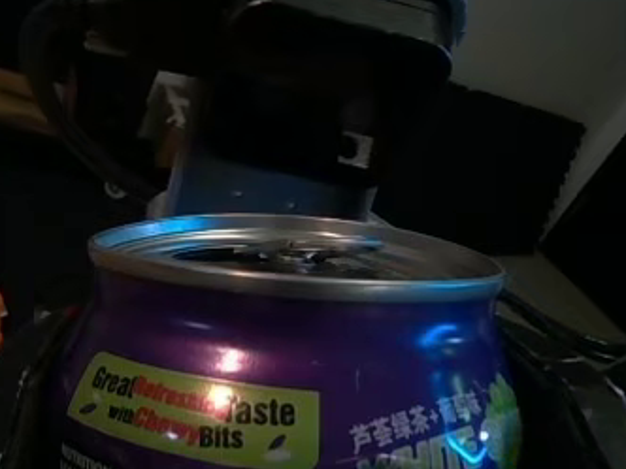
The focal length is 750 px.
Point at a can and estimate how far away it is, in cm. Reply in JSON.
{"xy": [287, 426], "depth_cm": 6.6}
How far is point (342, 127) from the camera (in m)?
0.172
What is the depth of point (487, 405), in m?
0.076
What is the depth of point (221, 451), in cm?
6.5
